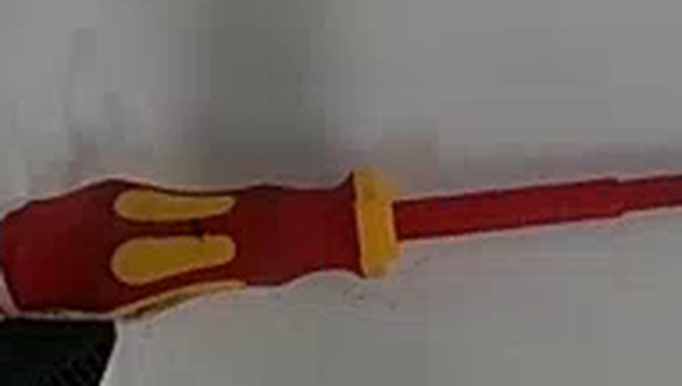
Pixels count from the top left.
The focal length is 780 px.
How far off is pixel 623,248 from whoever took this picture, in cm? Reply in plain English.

Looking through the camera, pixel 623,248 is about 19.3 cm away.

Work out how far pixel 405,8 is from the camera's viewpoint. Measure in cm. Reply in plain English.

From the look of it, pixel 405,8 is 18.7 cm from the camera.

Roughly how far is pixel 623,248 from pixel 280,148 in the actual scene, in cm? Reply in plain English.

The distance of pixel 623,248 from pixel 280,148 is about 9.0 cm.

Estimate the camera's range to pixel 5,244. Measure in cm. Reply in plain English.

The picture puts pixel 5,244 at a depth of 17.2 cm.

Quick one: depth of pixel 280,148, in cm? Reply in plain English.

From the viewpoint of this photo, pixel 280,148 is 19.7 cm away.

